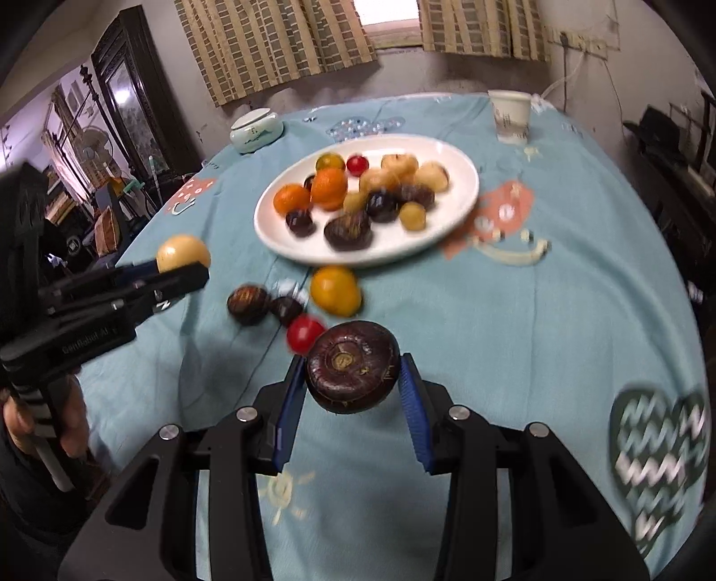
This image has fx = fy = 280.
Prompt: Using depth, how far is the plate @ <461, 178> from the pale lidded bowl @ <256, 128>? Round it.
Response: Just about 0.50 meters.

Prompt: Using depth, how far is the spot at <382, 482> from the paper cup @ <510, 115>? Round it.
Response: Just about 0.46 meters.

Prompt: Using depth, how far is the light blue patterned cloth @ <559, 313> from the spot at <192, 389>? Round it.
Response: Just about 0.31 meters.

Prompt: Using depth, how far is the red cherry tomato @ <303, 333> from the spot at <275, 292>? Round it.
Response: Just about 0.09 meters.

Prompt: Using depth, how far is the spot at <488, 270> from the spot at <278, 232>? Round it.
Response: Just about 0.22 meters.

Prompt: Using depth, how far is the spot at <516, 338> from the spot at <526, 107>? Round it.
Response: Just about 0.36 meters.

